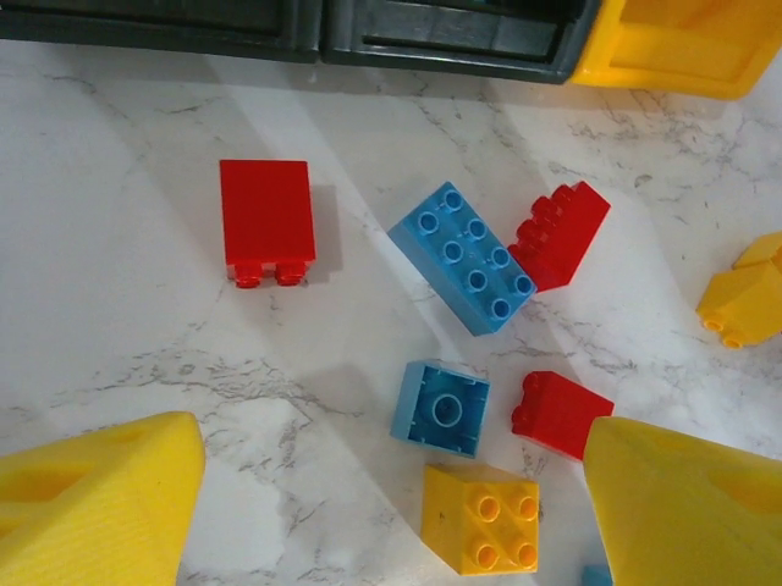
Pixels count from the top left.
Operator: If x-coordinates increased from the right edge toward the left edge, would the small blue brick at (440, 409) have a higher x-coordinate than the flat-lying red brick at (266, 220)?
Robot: No.
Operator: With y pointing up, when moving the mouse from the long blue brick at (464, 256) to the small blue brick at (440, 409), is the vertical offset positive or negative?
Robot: Negative.
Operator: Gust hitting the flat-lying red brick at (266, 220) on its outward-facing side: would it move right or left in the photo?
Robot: Right.
